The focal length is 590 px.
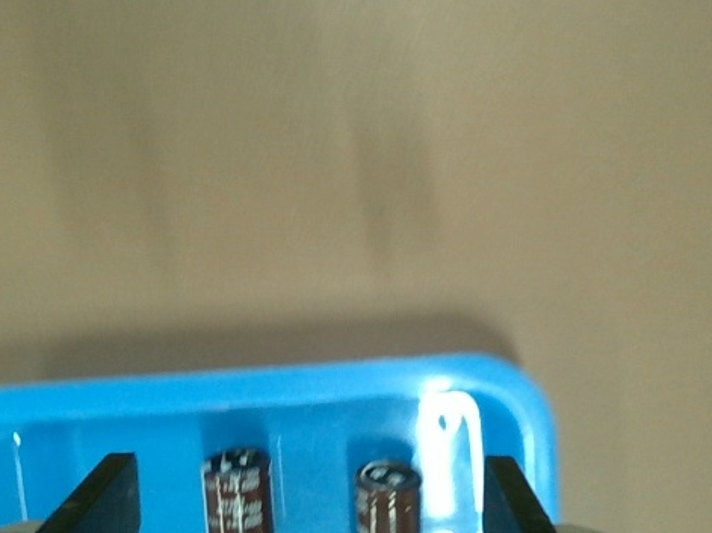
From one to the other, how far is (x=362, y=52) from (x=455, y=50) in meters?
0.041

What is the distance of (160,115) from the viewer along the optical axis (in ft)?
0.840

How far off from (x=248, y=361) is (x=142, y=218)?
8.0 cm

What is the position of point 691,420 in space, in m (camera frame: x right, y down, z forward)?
(0.154, 0.071, 0.269)

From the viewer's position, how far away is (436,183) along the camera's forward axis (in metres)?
0.259

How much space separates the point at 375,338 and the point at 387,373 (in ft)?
0.112

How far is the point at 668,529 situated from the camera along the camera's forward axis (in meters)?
0.274

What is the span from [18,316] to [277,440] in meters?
0.131

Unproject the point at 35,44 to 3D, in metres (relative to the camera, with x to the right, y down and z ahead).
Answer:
(-0.141, -0.098, 0.253)

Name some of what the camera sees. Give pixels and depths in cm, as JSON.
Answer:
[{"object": "capacitors", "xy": [239, 511], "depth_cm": 23.8}, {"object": "tray", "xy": [236, 402], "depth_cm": 23.2}]

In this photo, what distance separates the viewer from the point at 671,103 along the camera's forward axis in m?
0.255

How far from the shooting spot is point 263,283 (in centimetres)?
26.3

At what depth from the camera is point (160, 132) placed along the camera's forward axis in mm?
257

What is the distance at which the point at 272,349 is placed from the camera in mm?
265

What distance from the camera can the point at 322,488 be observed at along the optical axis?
27.0 cm
